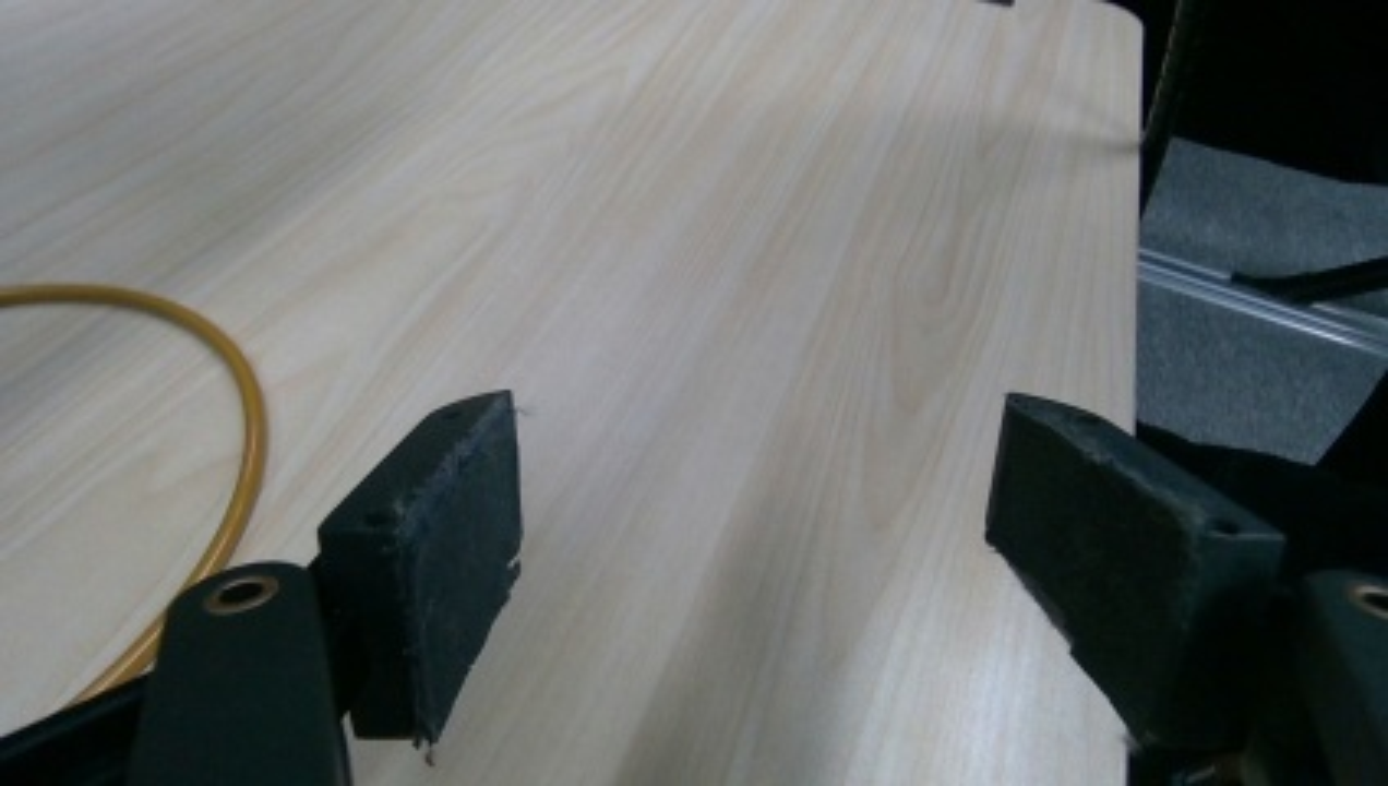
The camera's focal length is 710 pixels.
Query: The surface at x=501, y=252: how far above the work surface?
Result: It's 0.000 m up.
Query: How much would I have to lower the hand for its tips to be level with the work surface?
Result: I'd estimate 0.081 m.
